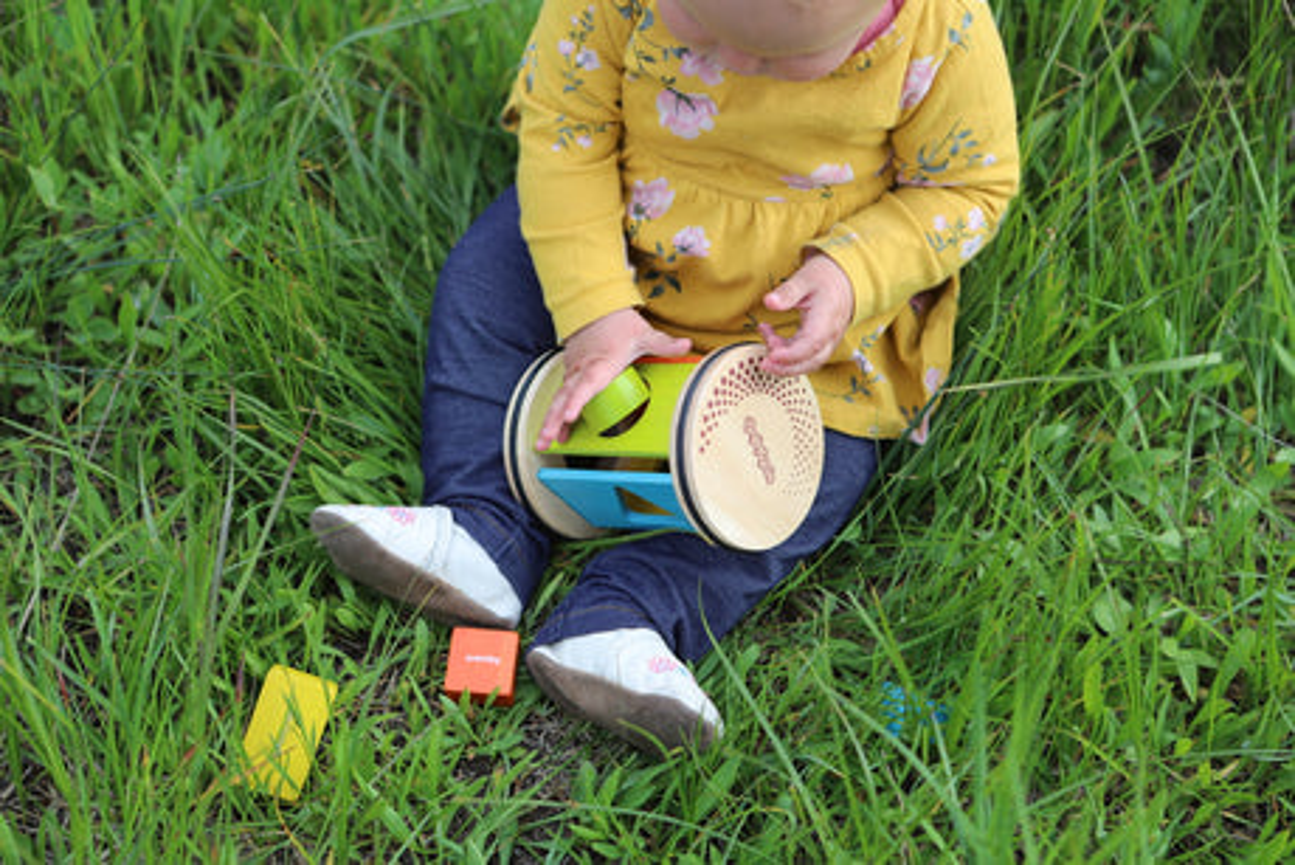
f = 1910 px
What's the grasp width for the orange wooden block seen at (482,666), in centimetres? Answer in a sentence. The true width of the orange wooden block seen at (482,666) is 3.9 cm.
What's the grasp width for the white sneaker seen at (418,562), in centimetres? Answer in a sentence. The true width of the white sneaker seen at (418,562) is 5.8 cm.
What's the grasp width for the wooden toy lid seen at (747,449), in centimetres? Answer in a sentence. The true width of the wooden toy lid seen at (747,449) is 11.1 cm.
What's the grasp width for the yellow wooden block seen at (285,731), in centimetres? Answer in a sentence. The true width of the yellow wooden block seen at (285,731) is 3.8 cm.
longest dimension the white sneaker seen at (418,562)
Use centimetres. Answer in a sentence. Taking its longest dimension, the white sneaker seen at (418,562) measures about 12.8 cm.
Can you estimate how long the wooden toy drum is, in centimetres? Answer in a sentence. Lengthwise, the wooden toy drum comes in at around 17.5 cm.
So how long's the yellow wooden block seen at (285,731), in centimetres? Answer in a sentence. Physically, the yellow wooden block seen at (285,731) is about 6.6 cm in length.
